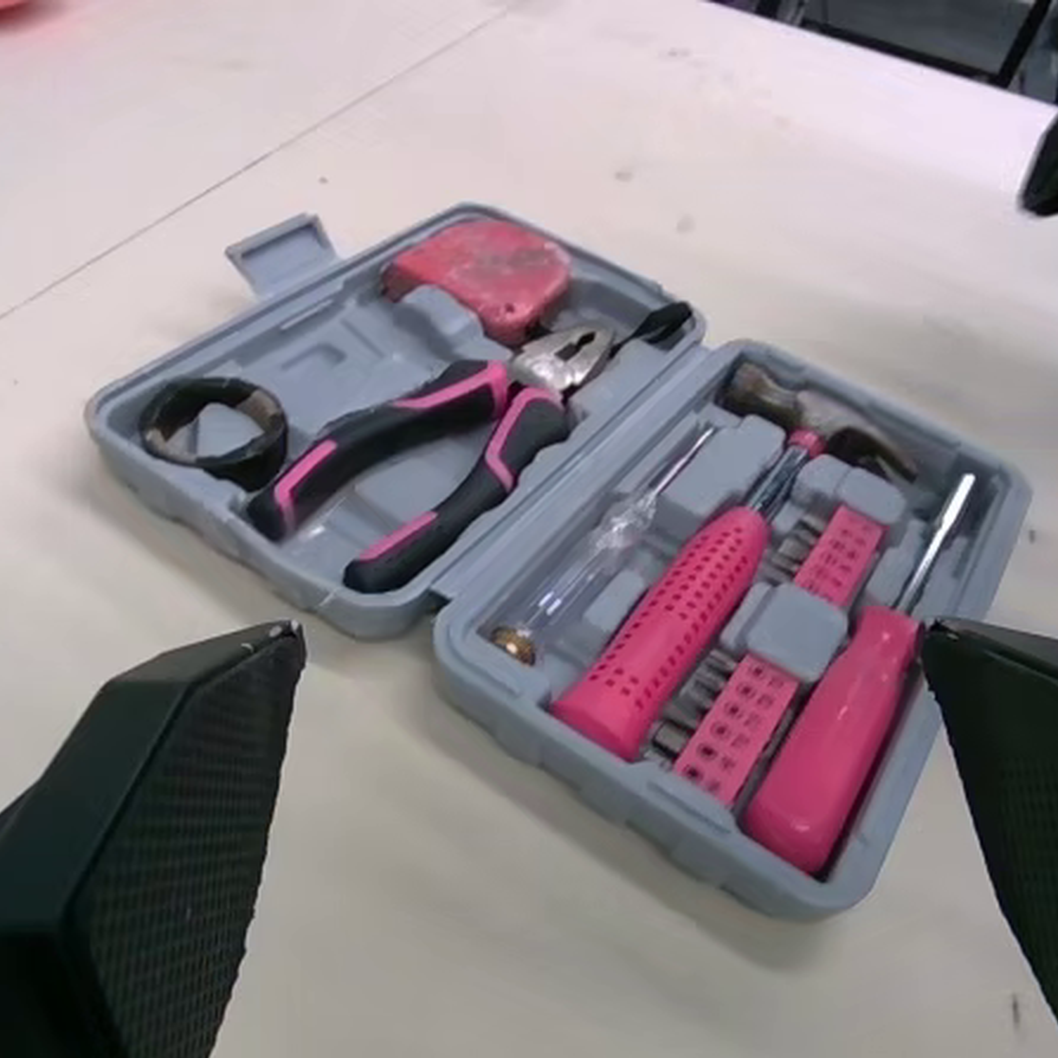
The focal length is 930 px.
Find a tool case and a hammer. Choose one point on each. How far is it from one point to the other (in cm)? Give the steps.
Tool case: at (332, 344), depth ≈ 31.5 cm
Hammer: at (751, 391), depth ≈ 33.5 cm
Offset in the image plane ≈ 14.7 cm
Depth offset = 33.5 − 31.5 = 2.0 cm
Straight-line distance = √(offset in the image plane² + depth offset²) = √(14.7² + 2.0²) = 14.8 cm
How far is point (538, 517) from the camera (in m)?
0.265
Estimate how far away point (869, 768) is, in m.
0.230
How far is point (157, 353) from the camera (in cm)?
32.6
